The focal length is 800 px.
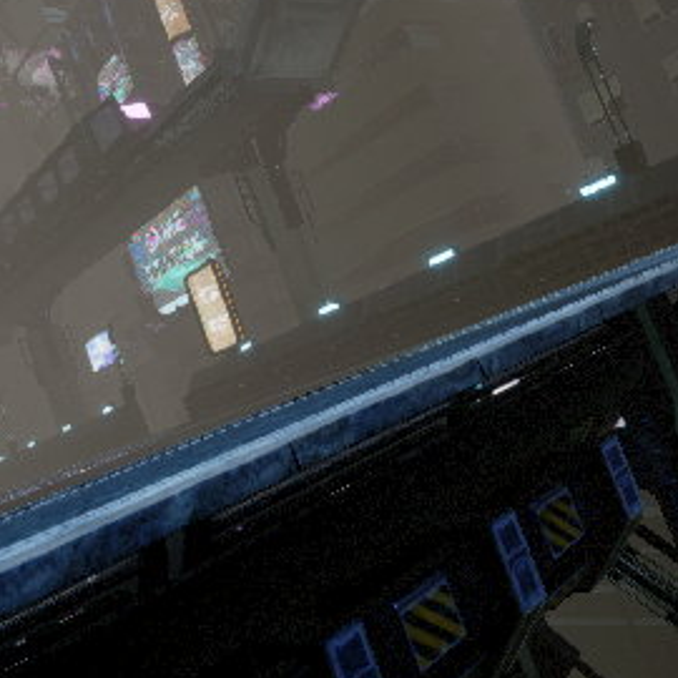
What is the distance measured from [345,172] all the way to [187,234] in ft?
47.1

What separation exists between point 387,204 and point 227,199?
1395 centimetres

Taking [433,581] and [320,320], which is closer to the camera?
[433,581]

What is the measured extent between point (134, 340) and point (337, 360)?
138 ft

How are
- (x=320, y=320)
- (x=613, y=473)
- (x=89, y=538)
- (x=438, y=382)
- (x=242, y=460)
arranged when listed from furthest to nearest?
(x=320, y=320)
(x=613, y=473)
(x=438, y=382)
(x=242, y=460)
(x=89, y=538)

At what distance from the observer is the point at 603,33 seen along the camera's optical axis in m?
28.5

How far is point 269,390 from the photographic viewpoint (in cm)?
3173

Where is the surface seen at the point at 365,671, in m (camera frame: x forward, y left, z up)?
(3.88, -0.12, -1.51)

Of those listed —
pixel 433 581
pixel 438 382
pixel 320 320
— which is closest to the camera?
pixel 438 382

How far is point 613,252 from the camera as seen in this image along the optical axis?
20.7 m

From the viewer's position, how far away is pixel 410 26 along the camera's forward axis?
37.5 m

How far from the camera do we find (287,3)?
28040 millimetres

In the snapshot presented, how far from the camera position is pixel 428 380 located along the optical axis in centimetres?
368

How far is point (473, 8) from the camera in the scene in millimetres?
40662

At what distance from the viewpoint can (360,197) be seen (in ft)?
136

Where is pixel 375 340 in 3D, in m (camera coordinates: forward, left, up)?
(27.12, -1.19, 0.08)

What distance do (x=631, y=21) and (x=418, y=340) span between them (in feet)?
48.8

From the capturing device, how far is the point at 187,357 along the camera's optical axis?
185 ft

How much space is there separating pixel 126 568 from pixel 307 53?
2995cm

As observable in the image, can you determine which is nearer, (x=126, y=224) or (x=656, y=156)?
(x=656, y=156)

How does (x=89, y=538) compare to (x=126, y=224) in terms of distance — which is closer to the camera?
(x=89, y=538)

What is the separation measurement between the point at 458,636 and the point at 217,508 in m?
2.20

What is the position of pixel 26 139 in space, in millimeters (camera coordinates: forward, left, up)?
(72285, 29038, 18718)
